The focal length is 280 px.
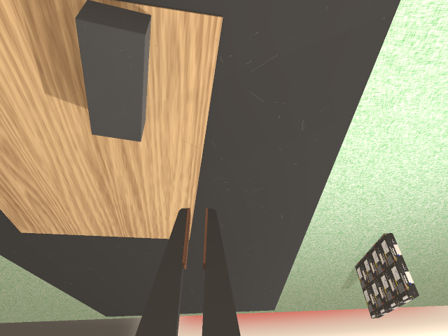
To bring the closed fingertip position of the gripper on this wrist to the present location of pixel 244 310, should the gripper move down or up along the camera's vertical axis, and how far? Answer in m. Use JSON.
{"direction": "down", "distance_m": 0.395}

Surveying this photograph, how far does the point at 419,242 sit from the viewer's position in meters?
2.318

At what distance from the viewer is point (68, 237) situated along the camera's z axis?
428 mm

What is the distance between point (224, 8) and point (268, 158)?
0.504ft

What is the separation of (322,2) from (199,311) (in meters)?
0.845

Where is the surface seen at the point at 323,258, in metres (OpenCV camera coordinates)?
(0.885, 0.810, 2.542)

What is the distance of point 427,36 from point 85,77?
1165 mm

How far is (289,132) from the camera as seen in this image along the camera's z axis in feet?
0.876

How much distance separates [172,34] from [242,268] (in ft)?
1.541

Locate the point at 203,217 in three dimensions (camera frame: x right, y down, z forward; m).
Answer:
(-0.028, 0.068, 0.390)

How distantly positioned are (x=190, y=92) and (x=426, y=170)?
1.742 metres

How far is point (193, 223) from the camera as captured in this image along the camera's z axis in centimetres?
40.4

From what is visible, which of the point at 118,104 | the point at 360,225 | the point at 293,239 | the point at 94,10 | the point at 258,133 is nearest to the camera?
the point at 94,10

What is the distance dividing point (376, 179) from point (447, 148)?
1.164 ft

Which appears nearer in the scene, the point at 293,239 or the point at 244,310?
the point at 293,239

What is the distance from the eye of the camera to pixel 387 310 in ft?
7.206

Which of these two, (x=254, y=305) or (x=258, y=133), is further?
(x=254, y=305)

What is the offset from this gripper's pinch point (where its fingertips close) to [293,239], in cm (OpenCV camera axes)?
(12.4, 9.4, 32.0)

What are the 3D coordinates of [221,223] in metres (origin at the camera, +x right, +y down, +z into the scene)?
(-0.004, 0.079, 0.406)

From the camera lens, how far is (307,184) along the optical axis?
335mm

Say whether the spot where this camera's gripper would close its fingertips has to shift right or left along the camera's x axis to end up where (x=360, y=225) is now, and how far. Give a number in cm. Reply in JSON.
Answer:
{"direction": "right", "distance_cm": 99.5}

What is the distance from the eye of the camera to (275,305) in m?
0.794

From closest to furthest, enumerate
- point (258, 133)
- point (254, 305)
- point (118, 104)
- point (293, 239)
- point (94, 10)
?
point (94, 10), point (118, 104), point (258, 133), point (293, 239), point (254, 305)

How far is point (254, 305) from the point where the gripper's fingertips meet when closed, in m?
0.759

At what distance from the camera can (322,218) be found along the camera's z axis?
1.947 meters

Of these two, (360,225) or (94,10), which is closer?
(94,10)

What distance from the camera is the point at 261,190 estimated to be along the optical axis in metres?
0.342
